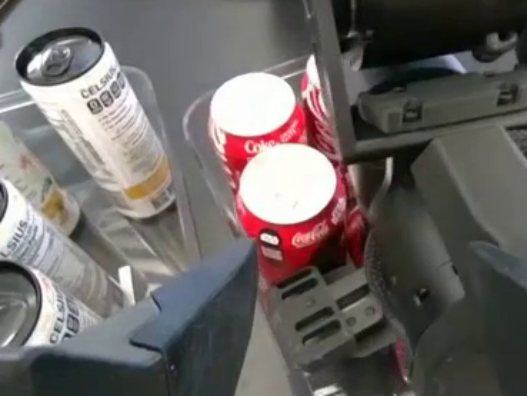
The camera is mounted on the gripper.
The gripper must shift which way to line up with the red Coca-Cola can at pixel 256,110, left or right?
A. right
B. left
B
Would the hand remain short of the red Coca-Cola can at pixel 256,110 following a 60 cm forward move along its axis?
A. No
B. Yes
A
